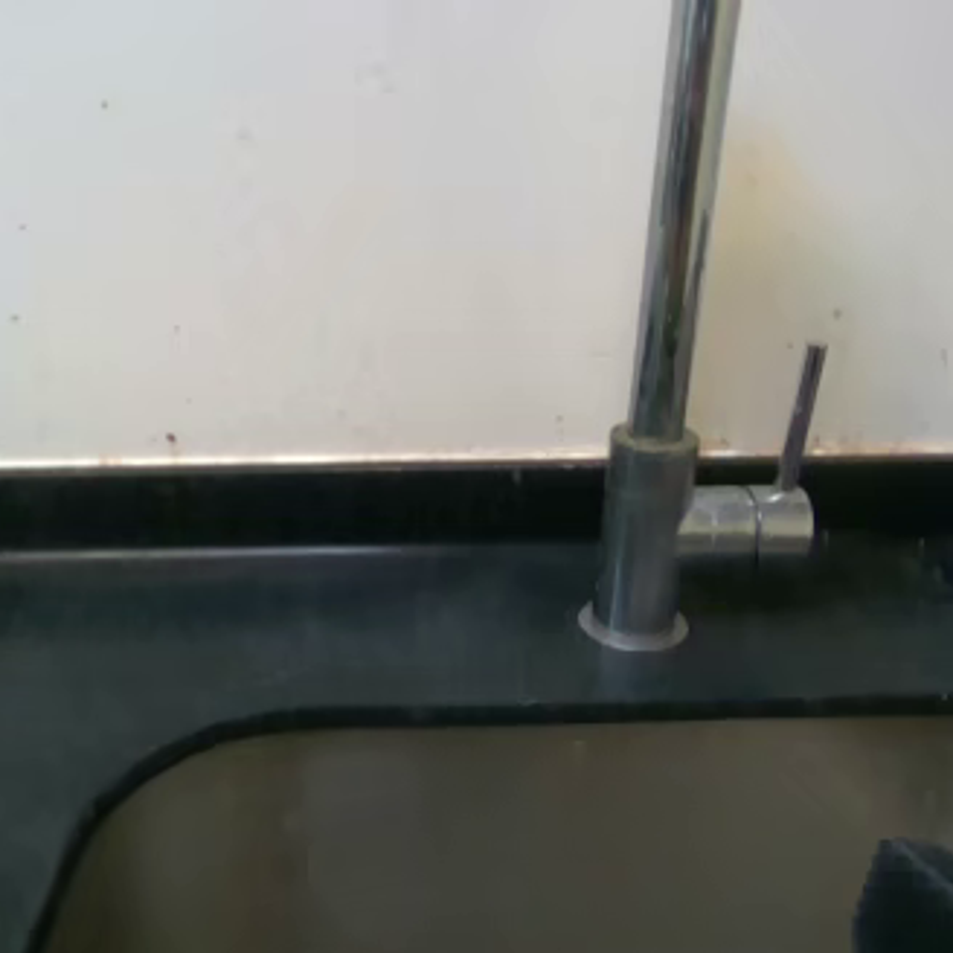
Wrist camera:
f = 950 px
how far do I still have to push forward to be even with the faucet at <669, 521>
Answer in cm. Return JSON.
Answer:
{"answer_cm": 29.5}
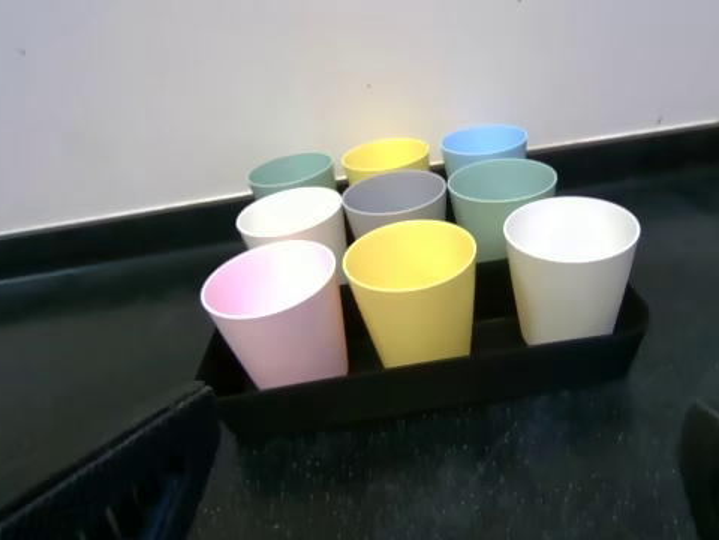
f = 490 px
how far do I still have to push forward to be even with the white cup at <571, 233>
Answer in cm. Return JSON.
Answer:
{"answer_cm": 21.3}
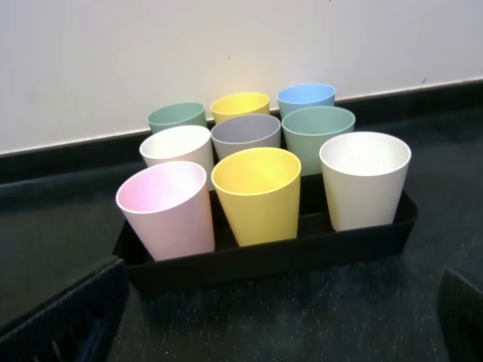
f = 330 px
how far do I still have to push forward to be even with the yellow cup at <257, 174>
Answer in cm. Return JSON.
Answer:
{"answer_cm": 20.2}
